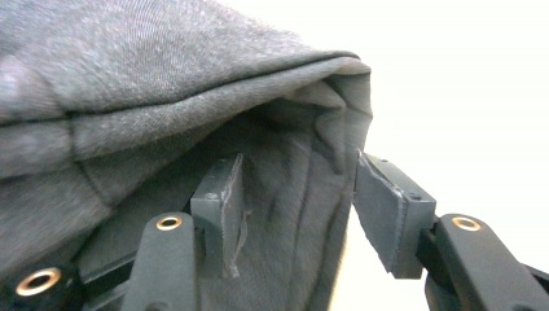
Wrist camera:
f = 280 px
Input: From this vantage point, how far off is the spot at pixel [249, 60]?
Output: The spot at pixel [249, 60] has a depth from the camera of 8.2 centimetres.
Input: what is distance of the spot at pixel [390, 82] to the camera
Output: Looking through the camera, the spot at pixel [390, 82] is about 15.2 centimetres away.
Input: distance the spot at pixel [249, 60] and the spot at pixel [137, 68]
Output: Measured point to point, the spot at pixel [249, 60] and the spot at pixel [137, 68] are 3.0 centimetres apart.
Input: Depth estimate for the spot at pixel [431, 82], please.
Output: In this image, the depth of the spot at pixel [431, 82] is roughly 15.0 centimetres.
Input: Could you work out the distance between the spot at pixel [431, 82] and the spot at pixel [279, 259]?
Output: The direct distance between the spot at pixel [431, 82] and the spot at pixel [279, 259] works out to 12.4 centimetres.
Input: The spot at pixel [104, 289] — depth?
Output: In camera coordinates, the spot at pixel [104, 289] has a depth of 6.2 centimetres.
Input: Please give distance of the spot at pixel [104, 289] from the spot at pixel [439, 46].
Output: The 3D distance between the spot at pixel [104, 289] and the spot at pixel [439, 46] comes to 19.0 centimetres.
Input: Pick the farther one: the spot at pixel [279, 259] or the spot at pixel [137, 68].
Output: Given the spot at pixel [279, 259] and the spot at pixel [137, 68], the farther one from the lens is the spot at pixel [279, 259].
